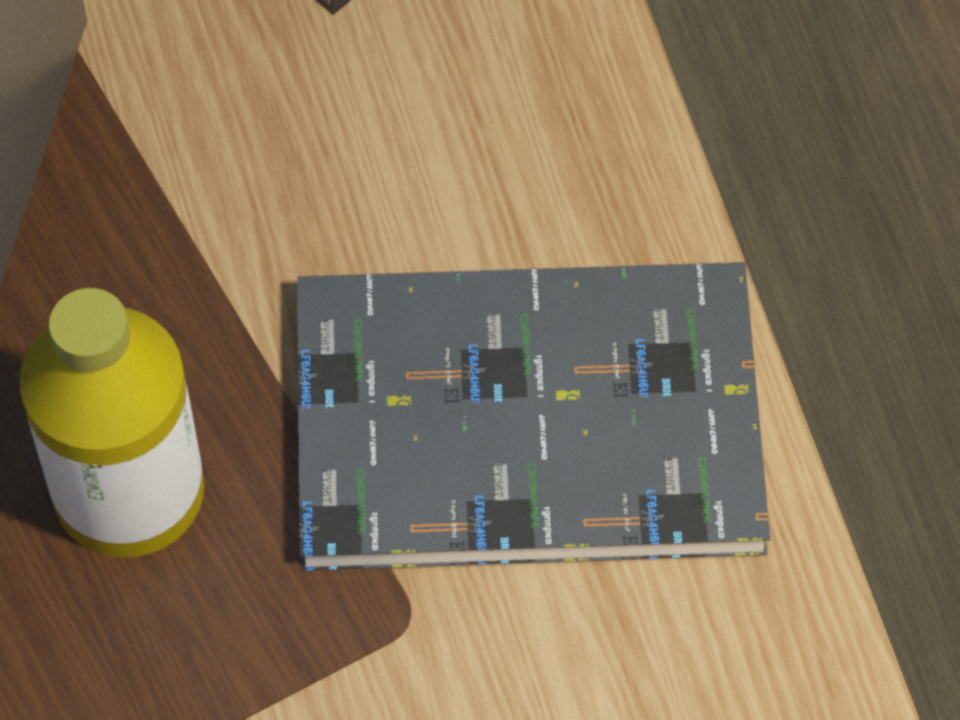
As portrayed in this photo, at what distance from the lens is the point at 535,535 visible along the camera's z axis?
1260 mm

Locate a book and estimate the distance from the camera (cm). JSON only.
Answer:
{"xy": [528, 417], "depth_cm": 128.6}

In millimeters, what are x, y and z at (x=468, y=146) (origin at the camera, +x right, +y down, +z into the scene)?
(-5, -99, 1372)

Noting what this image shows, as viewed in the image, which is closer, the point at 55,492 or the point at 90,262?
the point at 55,492

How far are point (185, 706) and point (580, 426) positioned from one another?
8.17 inches

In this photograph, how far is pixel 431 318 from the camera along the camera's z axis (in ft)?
4.295

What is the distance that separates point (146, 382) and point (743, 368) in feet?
0.902

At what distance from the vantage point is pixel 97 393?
116.8 cm

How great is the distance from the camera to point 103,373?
1164mm

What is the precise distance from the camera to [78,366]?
1.157 metres

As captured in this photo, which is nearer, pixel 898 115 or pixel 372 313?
pixel 372 313

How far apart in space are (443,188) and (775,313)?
49.8 cm

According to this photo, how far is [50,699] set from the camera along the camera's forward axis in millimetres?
1242

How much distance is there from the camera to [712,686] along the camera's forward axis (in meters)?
1.247

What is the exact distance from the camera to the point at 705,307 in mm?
1312

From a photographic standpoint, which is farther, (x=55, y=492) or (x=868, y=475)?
(x=868, y=475)

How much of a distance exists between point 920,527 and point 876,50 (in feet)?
0.935

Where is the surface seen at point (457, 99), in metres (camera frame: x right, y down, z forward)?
(-0.010, -0.121, 1.384)
